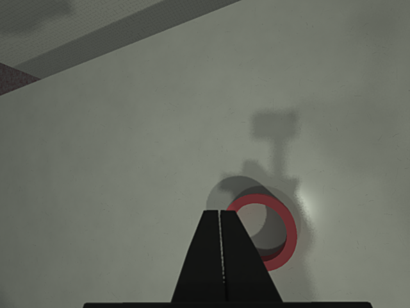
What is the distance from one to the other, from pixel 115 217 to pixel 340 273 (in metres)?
0.357

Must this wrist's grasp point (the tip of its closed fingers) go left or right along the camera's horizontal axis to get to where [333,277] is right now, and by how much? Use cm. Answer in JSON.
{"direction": "right", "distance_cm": 15.8}

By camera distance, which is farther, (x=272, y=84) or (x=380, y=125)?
(x=272, y=84)

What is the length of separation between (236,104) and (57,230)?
1.387 feet

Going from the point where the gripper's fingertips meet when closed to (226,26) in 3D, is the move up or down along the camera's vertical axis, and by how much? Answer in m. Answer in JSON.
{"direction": "up", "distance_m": 0.238}

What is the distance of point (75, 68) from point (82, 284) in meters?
0.428

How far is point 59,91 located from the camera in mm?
493

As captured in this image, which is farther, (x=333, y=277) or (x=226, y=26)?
(x=226, y=26)

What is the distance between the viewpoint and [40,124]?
503 mm

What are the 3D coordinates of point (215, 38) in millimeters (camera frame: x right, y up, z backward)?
(18, 192, -383)

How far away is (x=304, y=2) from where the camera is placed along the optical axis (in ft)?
1.119

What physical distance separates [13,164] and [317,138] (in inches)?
24.47

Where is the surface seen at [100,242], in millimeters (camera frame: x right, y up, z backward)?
(-190, -162, -420)

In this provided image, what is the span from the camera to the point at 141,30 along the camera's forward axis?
622mm

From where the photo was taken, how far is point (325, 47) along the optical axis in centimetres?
32.5

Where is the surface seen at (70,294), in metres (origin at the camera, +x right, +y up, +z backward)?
(-0.253, -0.263, -0.432)

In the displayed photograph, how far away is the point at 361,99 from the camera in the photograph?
12.00 inches

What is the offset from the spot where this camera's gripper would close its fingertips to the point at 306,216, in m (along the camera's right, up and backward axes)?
(0.131, -0.056, -0.200)

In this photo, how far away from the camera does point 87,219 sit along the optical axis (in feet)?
1.426

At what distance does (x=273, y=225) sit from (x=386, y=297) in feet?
0.486

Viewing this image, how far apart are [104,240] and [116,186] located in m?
0.098

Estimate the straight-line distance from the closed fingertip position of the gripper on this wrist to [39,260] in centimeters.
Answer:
52.5

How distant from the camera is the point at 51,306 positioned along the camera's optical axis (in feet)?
1.455

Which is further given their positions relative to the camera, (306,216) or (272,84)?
(272,84)

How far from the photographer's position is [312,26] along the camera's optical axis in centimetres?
33.4

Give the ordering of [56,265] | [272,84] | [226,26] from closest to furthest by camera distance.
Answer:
[272,84] < [226,26] < [56,265]

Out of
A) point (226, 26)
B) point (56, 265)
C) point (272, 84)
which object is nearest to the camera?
point (272, 84)
